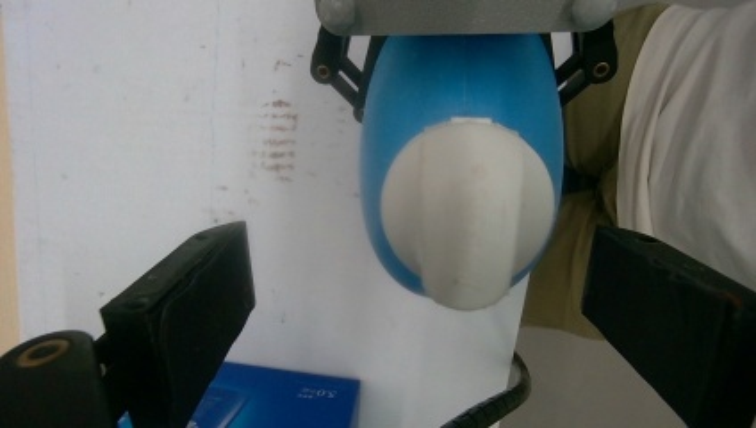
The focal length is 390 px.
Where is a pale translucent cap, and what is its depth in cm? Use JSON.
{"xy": [468, 207], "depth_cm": 7.4}
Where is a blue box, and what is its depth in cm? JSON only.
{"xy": [259, 396], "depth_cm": 34.8}
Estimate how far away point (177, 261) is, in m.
0.075
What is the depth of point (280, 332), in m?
0.380
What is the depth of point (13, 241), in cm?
39.0
